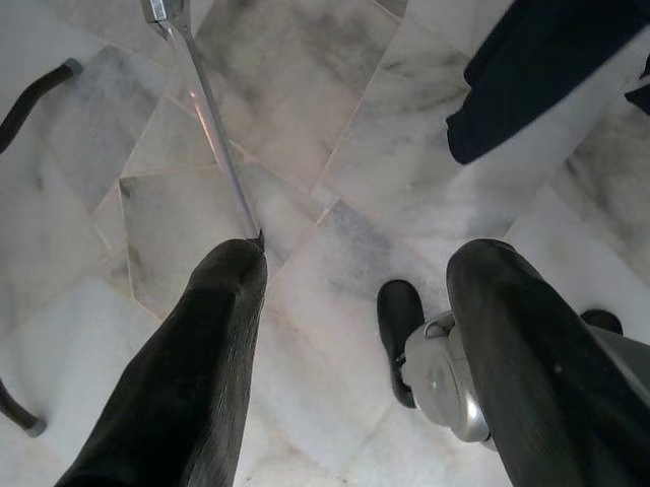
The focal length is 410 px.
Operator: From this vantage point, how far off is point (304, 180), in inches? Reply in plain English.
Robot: The estimated depth of point (304, 180) from the camera is 25.6 inches.
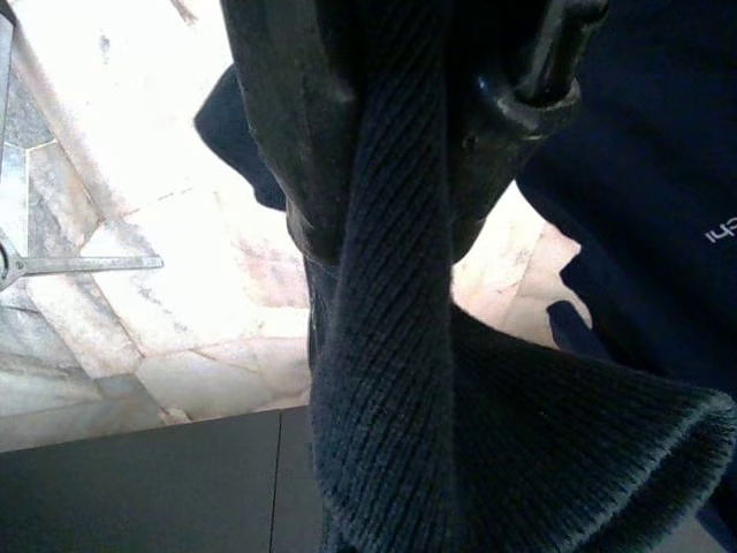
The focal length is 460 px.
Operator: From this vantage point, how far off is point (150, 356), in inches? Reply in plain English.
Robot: The estimated depth of point (150, 356) from the camera is 38.4 inches.
